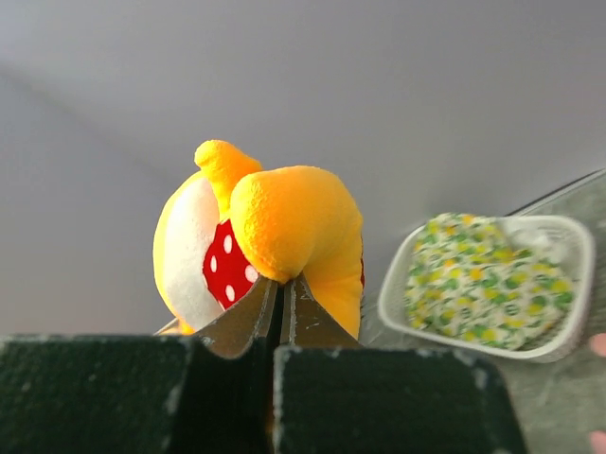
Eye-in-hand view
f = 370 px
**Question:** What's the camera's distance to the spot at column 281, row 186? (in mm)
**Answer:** 125 mm.

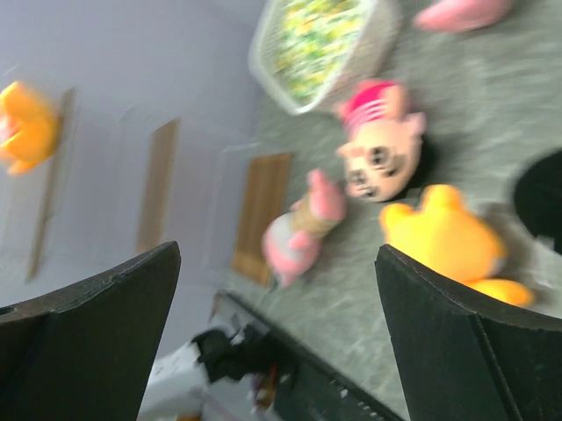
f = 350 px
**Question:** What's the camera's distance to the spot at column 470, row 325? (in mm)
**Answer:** 70 mm.

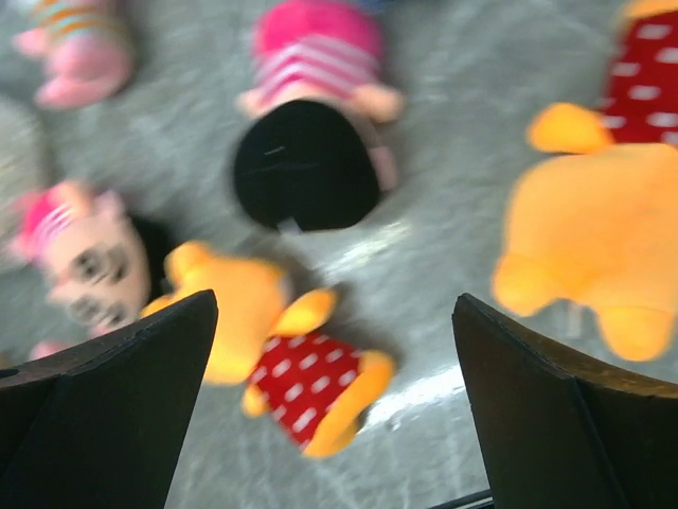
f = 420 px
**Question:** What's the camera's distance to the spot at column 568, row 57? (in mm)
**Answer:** 280 mm.

